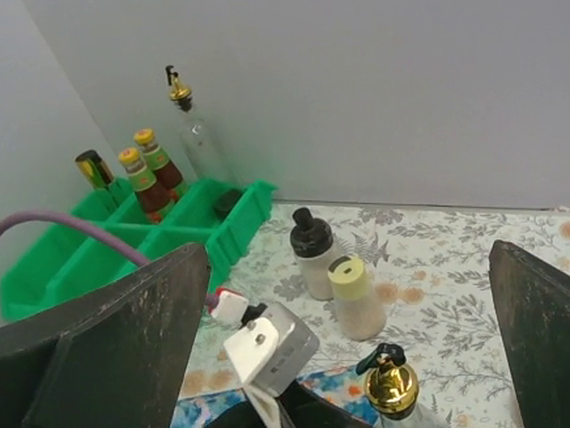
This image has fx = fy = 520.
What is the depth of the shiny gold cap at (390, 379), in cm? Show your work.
Physical size ~ 3.2 cm
Edges: (366, 393), (411, 368)
Apparent size = sqrt((411 - 366)**2 + (393 - 368)**2) = 51 px
Depth = focal length * physical size / apparent size = 520 * 3.2 / 51 = 32.6 cm
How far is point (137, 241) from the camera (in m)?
0.860
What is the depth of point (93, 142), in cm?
102.3
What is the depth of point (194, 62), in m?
0.849
